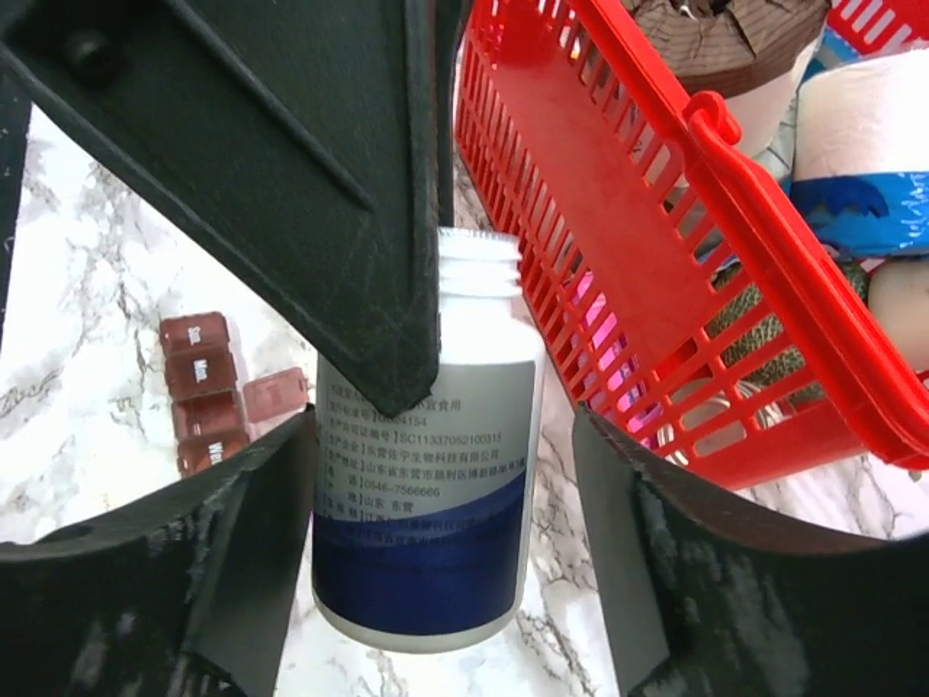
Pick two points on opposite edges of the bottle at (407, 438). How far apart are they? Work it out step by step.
Actual size ~ 4.5 cm
Endpoints: (320, 432), (536, 448)
Apparent size = sqrt((536 - 320)**2 + (448 - 432)**2) = 217 px
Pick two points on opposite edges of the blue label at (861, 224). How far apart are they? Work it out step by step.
Actual size ~ 4.6 cm
Endpoints: (858, 176), (863, 257)
Apparent size = sqrt((863 - 858)**2 + (257 - 176)**2) = 81 px
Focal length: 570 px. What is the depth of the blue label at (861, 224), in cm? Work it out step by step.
Distance from the camera = focal length * actual size / apparent size = 570 * 4.6 / 81 = 32.4 cm
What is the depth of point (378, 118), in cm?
9.0
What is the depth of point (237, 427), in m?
0.34
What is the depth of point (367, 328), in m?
0.10
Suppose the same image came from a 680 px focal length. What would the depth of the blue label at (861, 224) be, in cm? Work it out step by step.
Distance from the camera = focal length * actual size / apparent size = 680 * 4.6 / 81 = 38.6 cm
